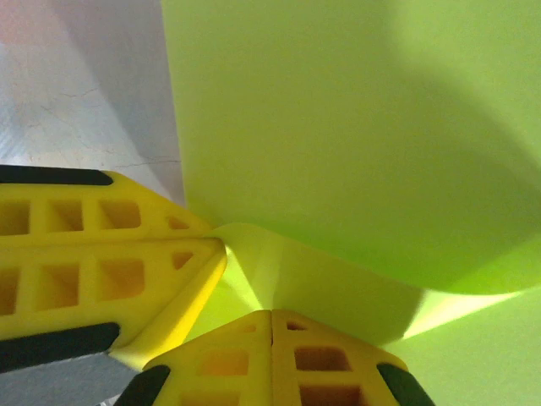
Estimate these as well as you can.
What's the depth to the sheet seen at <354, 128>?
Roughly 6.4 cm.
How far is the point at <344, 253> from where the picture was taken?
Its depth is about 7.3 cm.
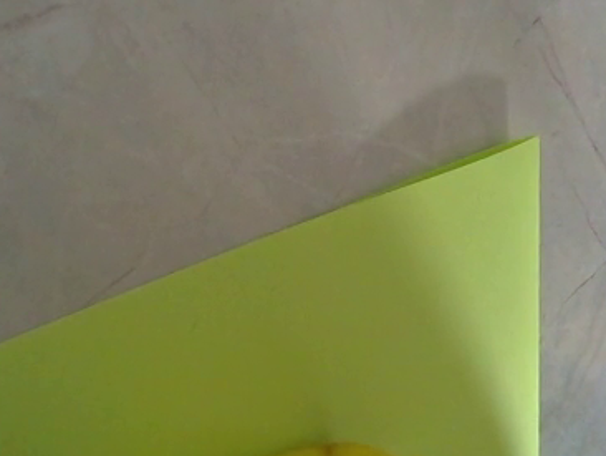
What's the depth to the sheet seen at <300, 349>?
Roughly 8.5 cm.
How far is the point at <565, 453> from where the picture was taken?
Its depth is about 13.5 cm.
